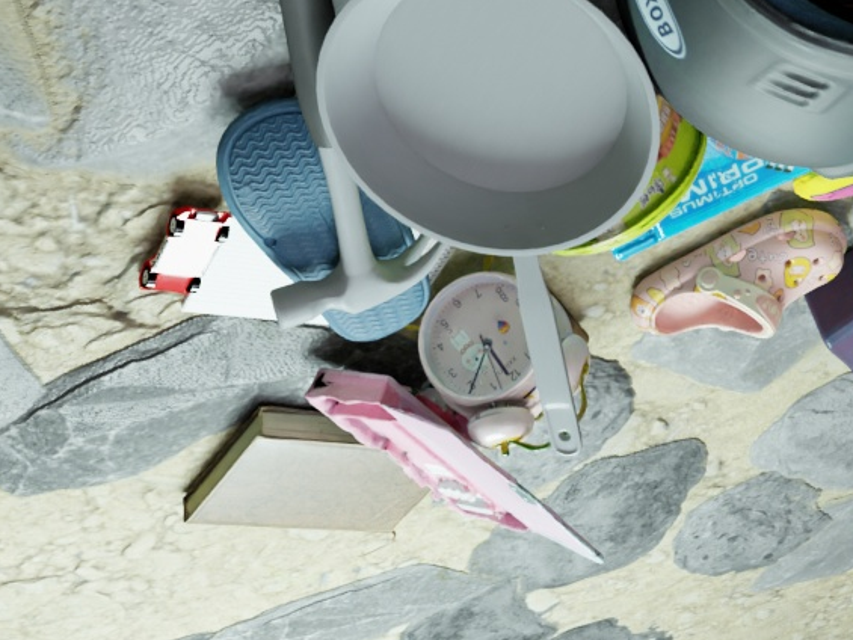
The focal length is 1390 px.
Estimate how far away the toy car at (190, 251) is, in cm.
95.6
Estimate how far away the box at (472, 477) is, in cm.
112.8
